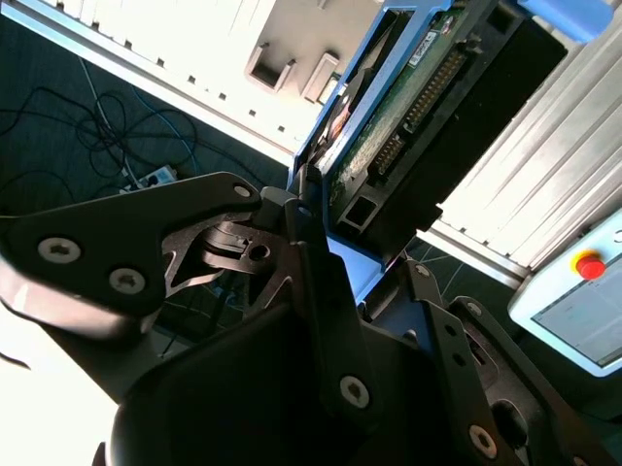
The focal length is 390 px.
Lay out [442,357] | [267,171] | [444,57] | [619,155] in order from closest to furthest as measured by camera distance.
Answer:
[442,357]
[444,57]
[619,155]
[267,171]

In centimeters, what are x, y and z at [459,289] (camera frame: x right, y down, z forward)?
(63.7, 25.1, 163.3)

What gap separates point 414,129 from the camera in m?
0.121

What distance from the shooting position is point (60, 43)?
441 mm

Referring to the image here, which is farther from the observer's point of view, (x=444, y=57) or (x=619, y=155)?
(x=619, y=155)

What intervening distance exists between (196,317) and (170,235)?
1.821 meters

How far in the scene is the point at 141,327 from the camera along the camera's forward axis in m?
0.067

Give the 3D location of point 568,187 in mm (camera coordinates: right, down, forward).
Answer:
(331, -55, 487)

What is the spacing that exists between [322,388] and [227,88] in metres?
0.448

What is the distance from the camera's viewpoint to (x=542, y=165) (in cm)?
47.5

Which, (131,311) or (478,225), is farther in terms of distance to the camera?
(478,225)

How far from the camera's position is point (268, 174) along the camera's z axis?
141.1cm

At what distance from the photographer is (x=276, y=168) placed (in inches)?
55.05

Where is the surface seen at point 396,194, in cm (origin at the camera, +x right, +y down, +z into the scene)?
(2.9, -1.2, 12.8)

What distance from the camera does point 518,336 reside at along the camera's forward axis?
168.1cm

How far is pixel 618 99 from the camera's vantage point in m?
0.433

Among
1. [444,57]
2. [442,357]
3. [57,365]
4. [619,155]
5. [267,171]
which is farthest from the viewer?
[267,171]

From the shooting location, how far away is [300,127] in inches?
18.67

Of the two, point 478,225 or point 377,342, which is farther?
point 478,225

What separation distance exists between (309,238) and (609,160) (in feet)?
1.714

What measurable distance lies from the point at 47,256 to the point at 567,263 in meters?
0.578

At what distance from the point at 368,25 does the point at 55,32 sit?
1.165 feet

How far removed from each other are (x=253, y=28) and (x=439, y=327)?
1.376 ft
